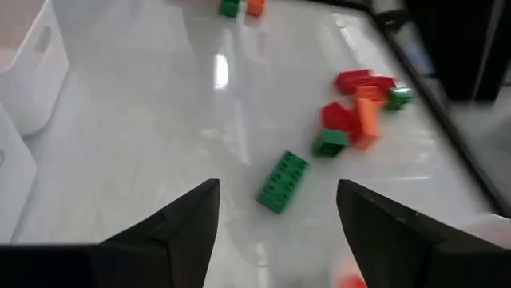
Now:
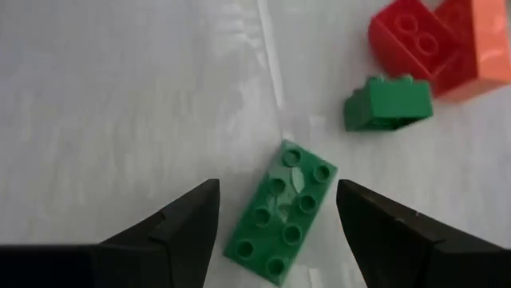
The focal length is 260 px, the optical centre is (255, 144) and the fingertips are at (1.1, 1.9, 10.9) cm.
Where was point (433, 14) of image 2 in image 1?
[346, 110]
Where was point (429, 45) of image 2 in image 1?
[346, 121]
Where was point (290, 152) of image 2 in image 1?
[289, 155]
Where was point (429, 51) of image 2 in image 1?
[346, 124]
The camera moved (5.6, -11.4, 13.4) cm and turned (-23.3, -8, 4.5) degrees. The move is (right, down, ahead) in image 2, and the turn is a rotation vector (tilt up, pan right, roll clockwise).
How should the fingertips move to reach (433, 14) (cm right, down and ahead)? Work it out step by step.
Match in image 1: (346, 110)
Lens distortion: small
With the camera's turn undone = (346, 110) rotated by (23.3, 8, -4.5) degrees = (401, -29)
Parallax in y = -29 - 14 = -43 px
Pixels from centre = -29 - 144 = -173 px
Depth = (focal length * move down - pixels from centre * move ahead) / parallax = (260 * (-11.4) - (-173) * 13.4) / (-43) = (-2964 - (-2318.2)) / (-43) = -645.8 / (-43) = 15.0 cm
Right of the camera = (x - centre x) * depth / focal length = (433 - 255) * 15.0 / 260 = 10.3 cm
Down from the camera = (y - centre y) * depth / focal length = (14 - 144) * 15.0 / 260 = -7.5 cm
From the fingertips = (right, down, depth) - fingertips = (10.3, -7.5, 15.0) - (1.1, 1.9, 10.9) = (9.2, -9.4, 4.1) cm
Between the fingers? no
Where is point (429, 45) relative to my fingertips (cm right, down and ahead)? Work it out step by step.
Match in image 1: (346, 121)
Lens distortion: small
With the camera's turn undone = (346, 121) rotated by (23.3, 8, -4.5) degrees = (399, -13)
Parallax in y = -13 - 45 = -58 px
Pixels from centre = -13 - 144 = -157 px
Depth = (focal length * move down - pixels from centre * move ahead) / parallax = (260 * (-11.4) - (-157) * 13.4) / (-58) = (-2964 - (-2103.8)) / (-58) = -860.2 / (-58) = 14.8 cm
Right of the camera: about 10.1 cm
Down from the camera: about -5.7 cm
From the fingertips = (right, down, depth) - fingertips = (10.1, -5.7, 14.8) - (1.1, 1.9, 10.9) = (9.0, -7.6, 3.9) cm
Between the fingers? no
